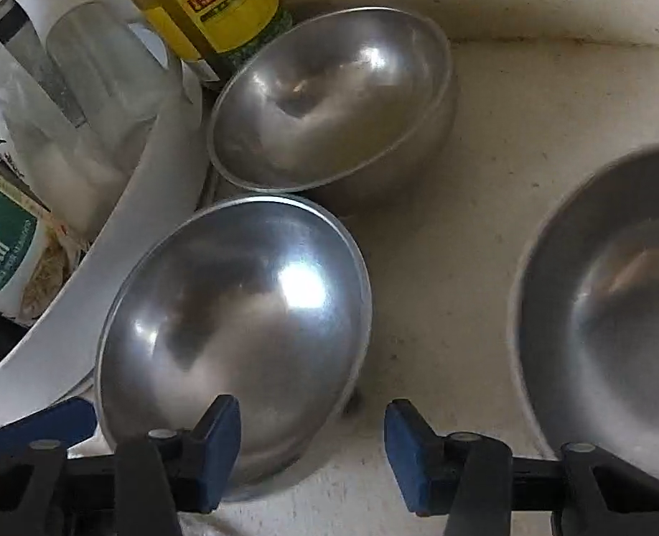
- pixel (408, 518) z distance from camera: 174 mm
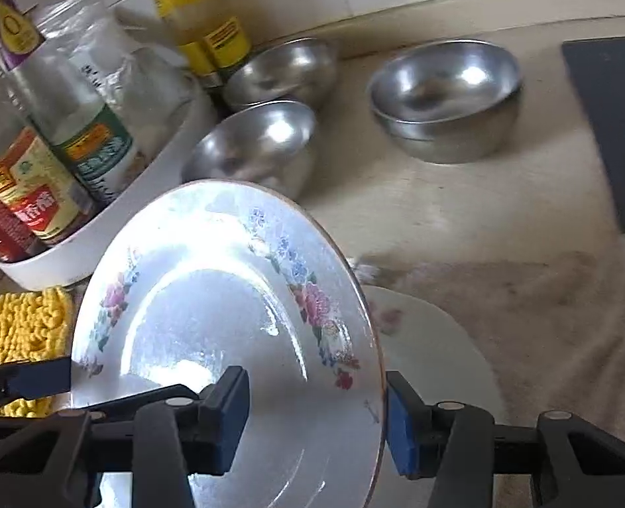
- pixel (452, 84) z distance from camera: 348 mm
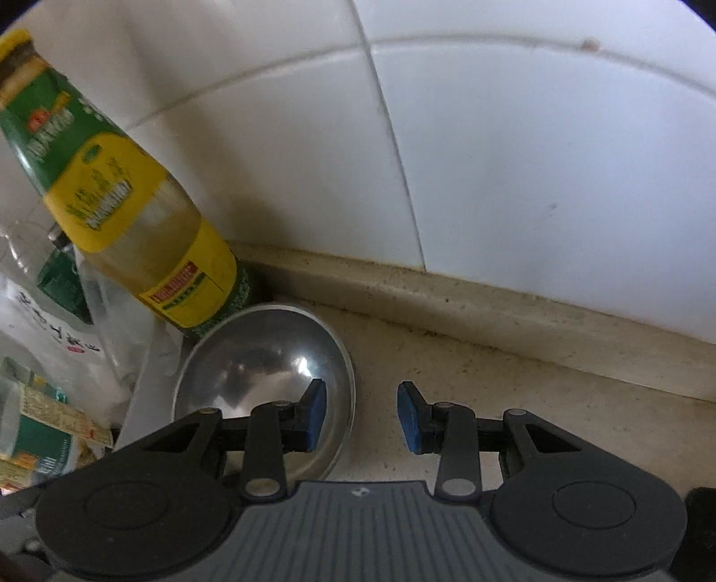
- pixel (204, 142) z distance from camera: 152 mm
